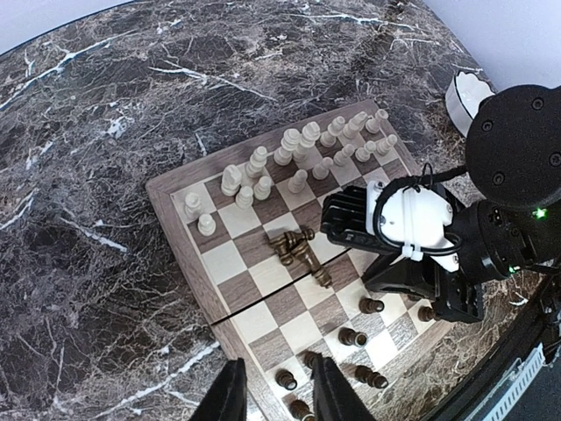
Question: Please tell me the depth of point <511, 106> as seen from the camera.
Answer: 3.9 inches

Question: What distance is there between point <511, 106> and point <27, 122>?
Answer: 18.0 inches

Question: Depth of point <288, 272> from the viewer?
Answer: 10.5 inches

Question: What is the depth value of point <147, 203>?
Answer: 11.2 inches

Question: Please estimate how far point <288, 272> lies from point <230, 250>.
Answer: 2.2 inches

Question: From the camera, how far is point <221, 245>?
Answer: 10.3 inches

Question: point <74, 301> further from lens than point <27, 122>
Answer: nope

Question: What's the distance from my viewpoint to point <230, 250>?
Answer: 10.3 inches

